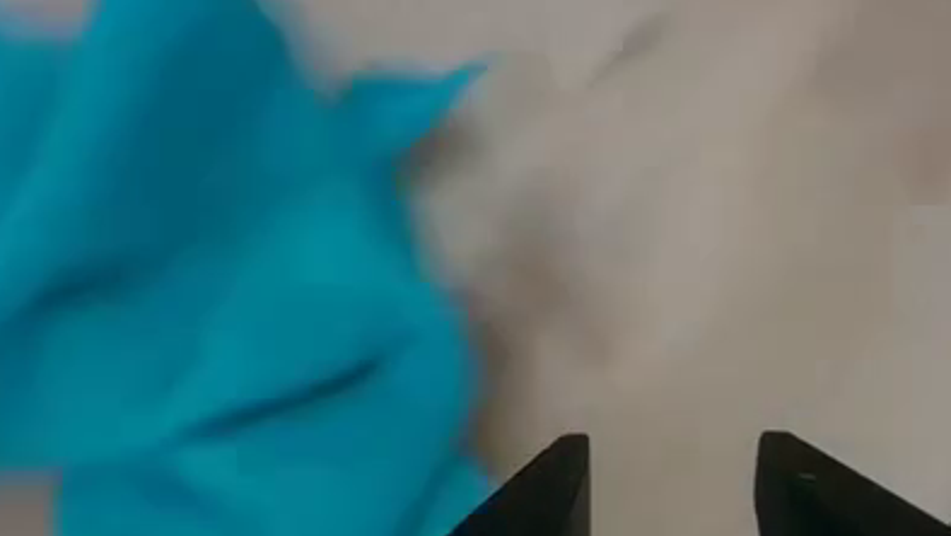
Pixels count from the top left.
[request] In the approach direction, what's the distance between the fingertips and the teal towel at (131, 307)?
a) 84 millimetres b) 176 millimetres
[reply] a) 84 millimetres
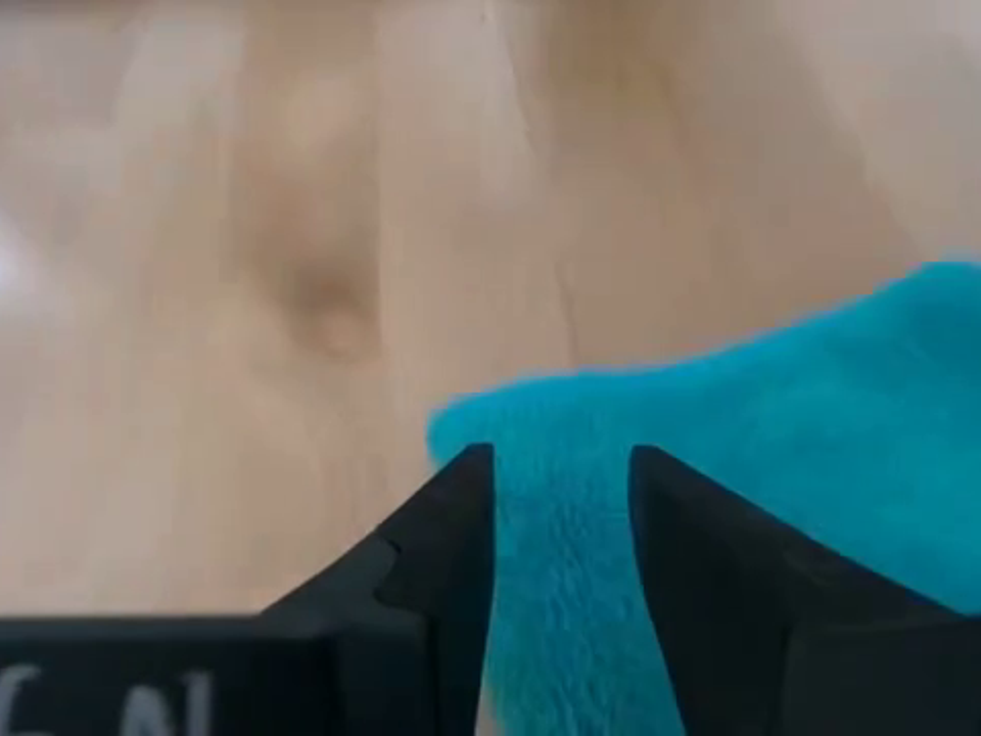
[request] In the approach direction, what's the distance between the fingertips and the towel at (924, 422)?
a) 18 millimetres b) 35 millimetres
[reply] b) 35 millimetres
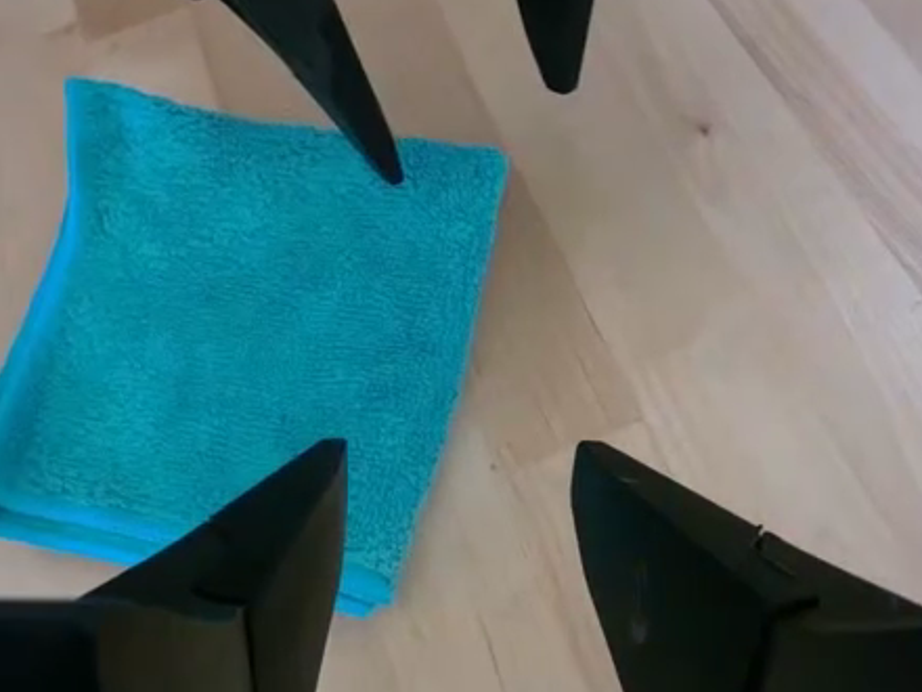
[request] In the approach direction, what's the distance between the fingertips and the teal towel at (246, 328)?
a) 44 millimetres b) 71 millimetres c) 114 millimetres
[reply] c) 114 millimetres
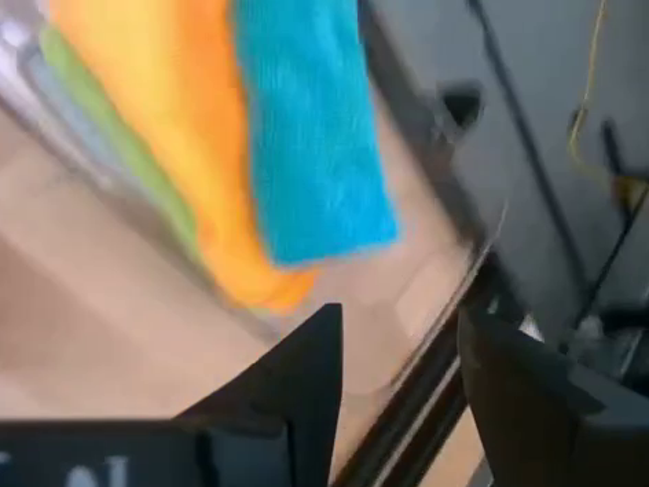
[request] In the approach direction, what's the distance between the fingertips and the orange towel at (153, 46)?
a) 37 millimetres b) 59 millimetres c) 95 millimetres d) 23 millimetres
[reply] c) 95 millimetres
